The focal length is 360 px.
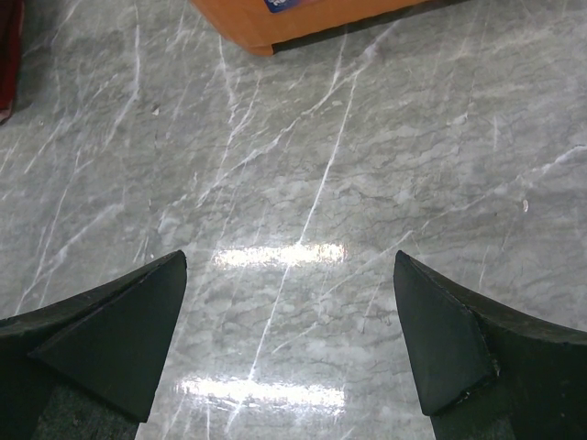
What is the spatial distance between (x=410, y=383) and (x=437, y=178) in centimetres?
15.7

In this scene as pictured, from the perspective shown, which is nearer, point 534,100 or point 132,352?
point 132,352

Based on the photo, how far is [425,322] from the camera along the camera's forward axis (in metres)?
0.111

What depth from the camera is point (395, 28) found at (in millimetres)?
324

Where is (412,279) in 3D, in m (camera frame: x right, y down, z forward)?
(0.038, 0.021, 0.124)

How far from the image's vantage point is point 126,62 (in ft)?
1.388

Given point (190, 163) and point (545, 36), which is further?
point (190, 163)

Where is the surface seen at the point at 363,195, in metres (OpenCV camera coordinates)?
(0.052, -0.019, 0.302)

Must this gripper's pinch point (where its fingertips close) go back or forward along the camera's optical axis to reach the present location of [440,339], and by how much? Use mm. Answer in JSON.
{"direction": "back", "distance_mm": 51}

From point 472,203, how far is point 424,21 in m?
0.171

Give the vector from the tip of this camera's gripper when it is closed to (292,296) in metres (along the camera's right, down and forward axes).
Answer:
(-0.002, 0.047, 0.154)

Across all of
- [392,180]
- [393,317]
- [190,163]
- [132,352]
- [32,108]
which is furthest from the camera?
[32,108]

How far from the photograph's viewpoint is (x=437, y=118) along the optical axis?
0.296 metres

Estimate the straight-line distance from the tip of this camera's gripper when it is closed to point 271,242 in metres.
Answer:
0.171

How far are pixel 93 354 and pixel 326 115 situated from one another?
0.929 feet

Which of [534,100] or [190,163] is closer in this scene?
[534,100]

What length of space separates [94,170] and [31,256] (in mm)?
122

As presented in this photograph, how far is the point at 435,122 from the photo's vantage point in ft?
0.971

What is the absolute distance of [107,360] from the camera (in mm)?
91

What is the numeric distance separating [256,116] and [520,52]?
231mm

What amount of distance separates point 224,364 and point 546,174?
29.6cm

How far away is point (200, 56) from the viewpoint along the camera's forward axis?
389mm

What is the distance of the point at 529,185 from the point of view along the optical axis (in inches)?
10.42

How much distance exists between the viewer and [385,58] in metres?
0.322

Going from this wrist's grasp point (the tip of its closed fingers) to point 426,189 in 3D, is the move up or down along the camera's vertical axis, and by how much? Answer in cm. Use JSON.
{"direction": "up", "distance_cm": 4.2}

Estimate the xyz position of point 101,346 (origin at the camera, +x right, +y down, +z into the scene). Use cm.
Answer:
(-4.9, 3.2, 8.8)

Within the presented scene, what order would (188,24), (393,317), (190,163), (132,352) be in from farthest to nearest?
(188,24) > (190,163) > (393,317) > (132,352)
